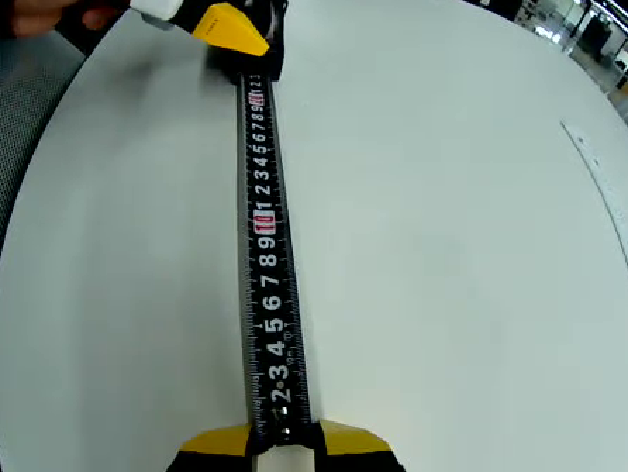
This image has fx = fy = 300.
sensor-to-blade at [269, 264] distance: 5 in
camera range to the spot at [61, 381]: 4 in
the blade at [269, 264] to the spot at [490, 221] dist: 6 in
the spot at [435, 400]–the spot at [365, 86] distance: 9 in
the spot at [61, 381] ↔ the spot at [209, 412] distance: 4 in
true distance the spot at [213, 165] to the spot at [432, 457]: 8 in
